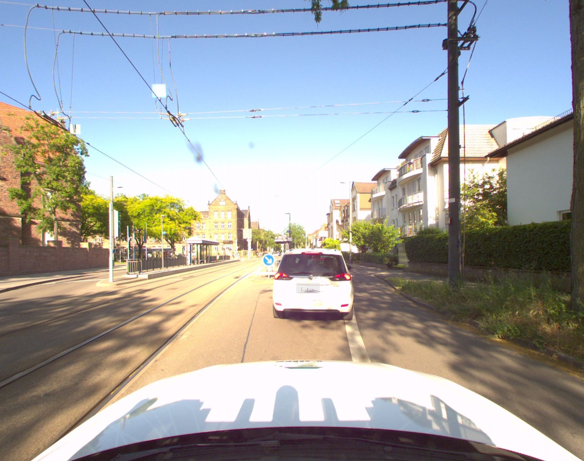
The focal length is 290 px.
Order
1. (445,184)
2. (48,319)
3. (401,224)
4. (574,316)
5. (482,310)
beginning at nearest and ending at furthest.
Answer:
1. (574,316)
2. (482,310)
3. (48,319)
4. (445,184)
5. (401,224)

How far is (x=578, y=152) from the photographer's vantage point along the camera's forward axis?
15.3 ft

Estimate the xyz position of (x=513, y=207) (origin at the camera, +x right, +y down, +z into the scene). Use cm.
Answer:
(1269, -128, 1657)

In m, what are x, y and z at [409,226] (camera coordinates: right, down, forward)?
(11.49, -0.28, 28.23)

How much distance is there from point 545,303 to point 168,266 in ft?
88.1

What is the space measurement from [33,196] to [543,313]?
42.3 metres

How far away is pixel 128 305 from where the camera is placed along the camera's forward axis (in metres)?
8.77

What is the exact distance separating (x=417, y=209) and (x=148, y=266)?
23.5 meters

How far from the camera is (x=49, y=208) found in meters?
31.4

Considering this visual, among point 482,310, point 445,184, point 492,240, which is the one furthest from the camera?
point 445,184

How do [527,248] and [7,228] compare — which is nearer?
[527,248]

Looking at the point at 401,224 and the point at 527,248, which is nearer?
the point at 527,248

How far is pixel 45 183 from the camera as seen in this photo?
32.1 meters

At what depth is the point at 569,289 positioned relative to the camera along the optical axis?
470 cm

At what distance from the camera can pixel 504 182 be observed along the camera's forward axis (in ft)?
64.3

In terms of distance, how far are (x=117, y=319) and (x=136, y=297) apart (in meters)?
3.72

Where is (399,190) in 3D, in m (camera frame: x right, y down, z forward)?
(11.49, -4.14, 31.10)

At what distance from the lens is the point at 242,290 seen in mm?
11802

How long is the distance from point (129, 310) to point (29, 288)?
33.8 feet

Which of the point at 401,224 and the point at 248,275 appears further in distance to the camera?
the point at 401,224

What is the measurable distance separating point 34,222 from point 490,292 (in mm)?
45203

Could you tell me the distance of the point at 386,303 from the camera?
8531 mm

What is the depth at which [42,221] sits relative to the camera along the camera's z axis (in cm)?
3170
